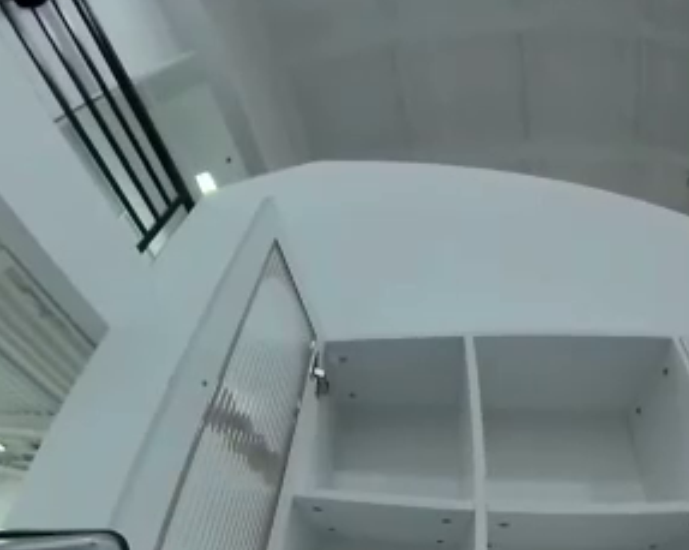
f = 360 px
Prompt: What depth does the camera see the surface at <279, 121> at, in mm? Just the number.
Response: 4049

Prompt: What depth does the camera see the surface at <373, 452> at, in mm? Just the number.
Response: 746

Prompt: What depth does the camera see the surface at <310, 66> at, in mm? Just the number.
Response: 3875

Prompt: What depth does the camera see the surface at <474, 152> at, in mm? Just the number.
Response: 4205

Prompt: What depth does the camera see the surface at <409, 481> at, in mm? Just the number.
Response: 681

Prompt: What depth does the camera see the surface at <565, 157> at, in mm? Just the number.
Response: 4024

